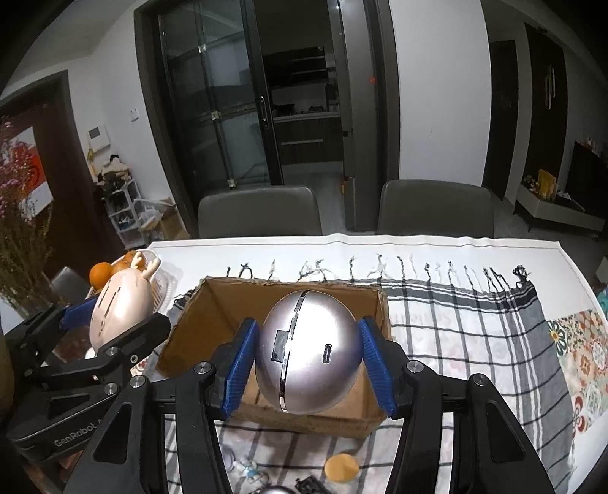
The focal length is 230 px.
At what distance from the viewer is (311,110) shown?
286.4cm

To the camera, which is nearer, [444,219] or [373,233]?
[444,219]

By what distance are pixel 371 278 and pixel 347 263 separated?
68 millimetres

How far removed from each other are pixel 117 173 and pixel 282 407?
1949 millimetres

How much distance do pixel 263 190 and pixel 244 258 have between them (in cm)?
19.2

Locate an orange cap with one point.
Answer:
(340, 467)

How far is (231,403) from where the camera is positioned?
67 millimetres

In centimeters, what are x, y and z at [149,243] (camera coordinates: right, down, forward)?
(-126.0, -15.2, 156.4)

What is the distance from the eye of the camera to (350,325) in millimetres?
110

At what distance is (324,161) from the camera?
10.104 ft

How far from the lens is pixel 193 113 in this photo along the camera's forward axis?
3.915 feet

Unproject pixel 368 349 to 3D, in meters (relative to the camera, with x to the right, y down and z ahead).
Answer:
(0.028, 0.040, 0.099)

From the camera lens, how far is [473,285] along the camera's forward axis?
1.334 ft

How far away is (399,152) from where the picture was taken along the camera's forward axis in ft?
3.754

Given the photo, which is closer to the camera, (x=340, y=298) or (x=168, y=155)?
(x=340, y=298)

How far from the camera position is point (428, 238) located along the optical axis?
0.539 metres

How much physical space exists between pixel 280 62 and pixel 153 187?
2.447 meters
